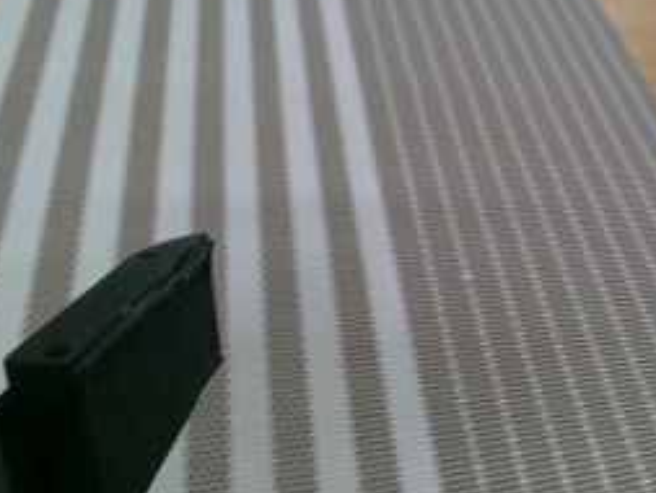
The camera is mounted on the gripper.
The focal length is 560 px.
* **far object the spot at x=92, y=426 vs the spot at x=117, y=195:** The spot at x=117, y=195.
* **the spot at x=340, y=364 camera distance:** 0.174 m.
* **depth at the spot at x=68, y=216:** 0.196 m.
